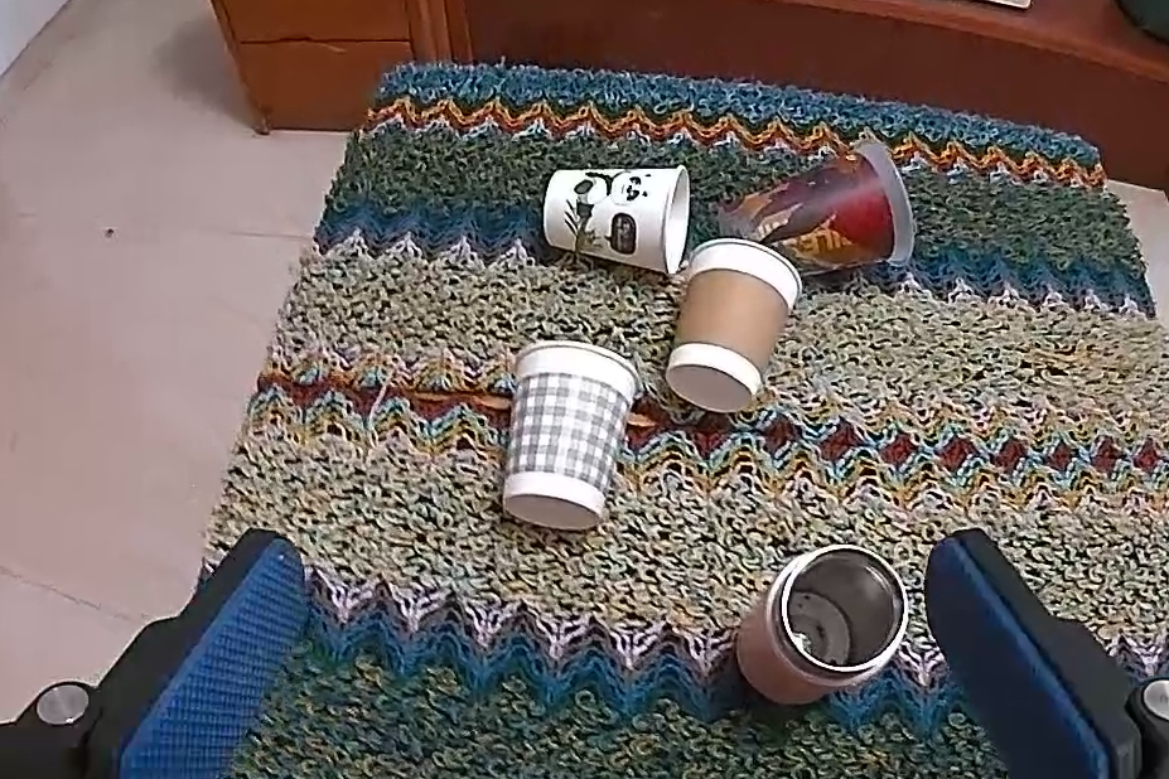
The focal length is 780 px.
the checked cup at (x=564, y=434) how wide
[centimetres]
That'd be about 5.9 centimetres.

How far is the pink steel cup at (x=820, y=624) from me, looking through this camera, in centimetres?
It's about 38.0 centimetres away.

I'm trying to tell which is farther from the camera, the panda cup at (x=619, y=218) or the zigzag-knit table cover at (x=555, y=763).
The panda cup is further away.

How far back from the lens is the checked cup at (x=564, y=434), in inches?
Roughly 15.4 inches.

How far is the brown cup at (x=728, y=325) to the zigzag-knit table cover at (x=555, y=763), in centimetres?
I get 25.2 centimetres.

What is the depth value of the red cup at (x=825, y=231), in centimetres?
I'd say 47.4 centimetres.

